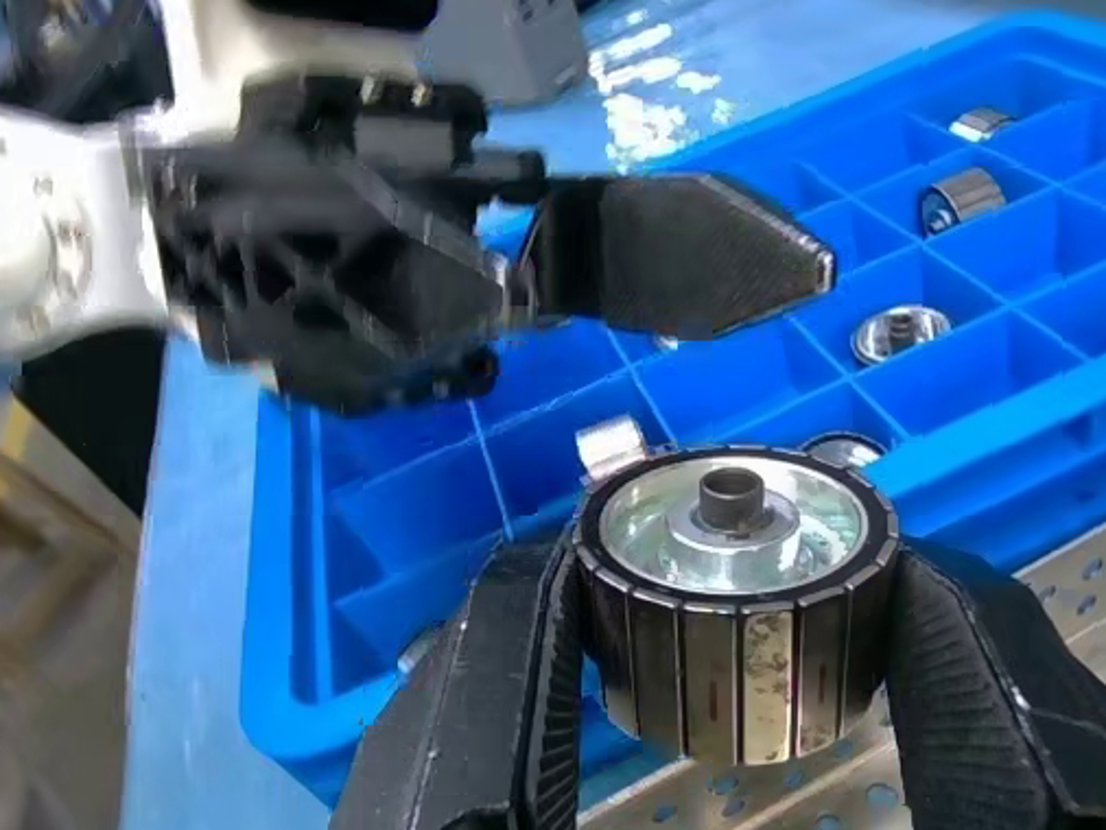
the metal rollers est. width: 0.030m
